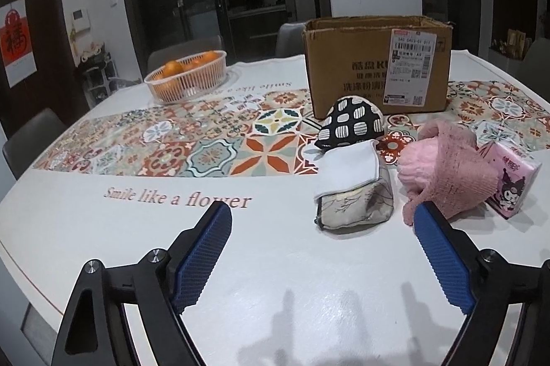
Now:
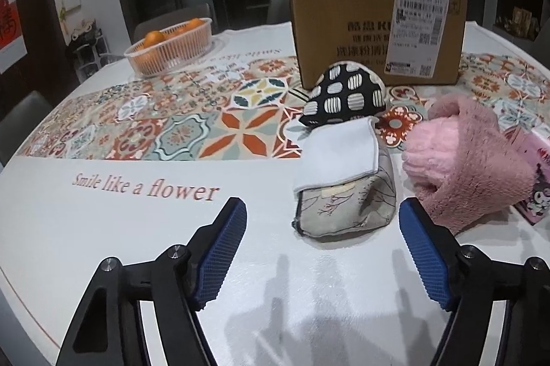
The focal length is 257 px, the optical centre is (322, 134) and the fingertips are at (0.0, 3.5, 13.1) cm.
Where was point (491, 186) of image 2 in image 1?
[462, 185]
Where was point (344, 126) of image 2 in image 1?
[351, 147]
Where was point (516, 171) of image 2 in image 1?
[482, 174]
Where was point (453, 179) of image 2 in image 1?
[434, 181]
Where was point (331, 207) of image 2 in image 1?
[344, 207]
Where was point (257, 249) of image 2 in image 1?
[286, 242]
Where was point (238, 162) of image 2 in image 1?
[265, 178]
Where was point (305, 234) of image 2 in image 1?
[325, 228]
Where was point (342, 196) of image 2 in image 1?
[352, 198]
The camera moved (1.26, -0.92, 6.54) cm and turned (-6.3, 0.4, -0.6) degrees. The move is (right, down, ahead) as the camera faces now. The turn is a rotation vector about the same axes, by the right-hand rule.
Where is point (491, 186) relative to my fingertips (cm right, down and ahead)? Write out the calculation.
Match in image 1: (462, 185)
Lens distortion: too large to triangulate
Depth by eye ≈ 13.8 cm
Right of the camera ≈ 10.9 cm
Down from the camera ≈ 3.4 cm
From the fingertips = (right, down, depth) - fingertips = (10.9, 3.4, 13.8) - (0.0, 3.5, 13.1) = (10.9, -0.1, 0.7) cm
Between the fingers? no
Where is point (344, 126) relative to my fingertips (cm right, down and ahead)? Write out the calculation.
Match in image 1: (351, 147)
Lens distortion: small
Without the rotation = (351, 147) rotated by (6.3, -0.4, 0.6) degrees = (349, 119)
Disparity in y = 119 - 126 = -7 px, too small to triangulate
Depth by eye ≈ 21.7 cm
Right of the camera = (x - centre x) × depth / focal length = (344 - 322) × 21.7 / 257 = 1.9 cm
Down from the camera = (y - centre y) × depth / focal length = (126 - 134) × 21.7 / 257 = -0.7 cm
From the fingertips = (right, down, depth) - fingertips = (1.9, -0.7, 21.7) - (0.0, 3.5, 13.1) = (1.9, -4.2, 8.6) cm
Between the fingers? no
